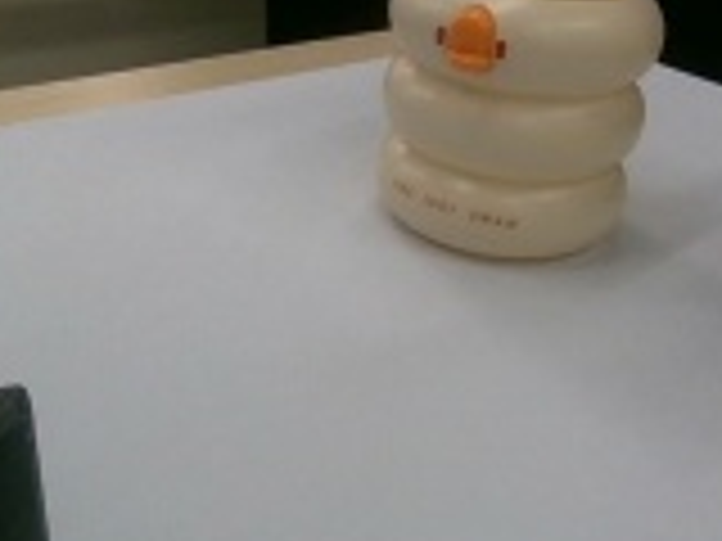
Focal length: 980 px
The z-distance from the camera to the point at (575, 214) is 37.2 cm.
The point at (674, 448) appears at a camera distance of 28.1 cm.
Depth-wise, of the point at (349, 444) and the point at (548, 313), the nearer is the point at (349, 444).
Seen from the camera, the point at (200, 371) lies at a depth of 29.9 cm.
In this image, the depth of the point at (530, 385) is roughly 30.7 cm.
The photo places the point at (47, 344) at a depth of 30.6 cm.
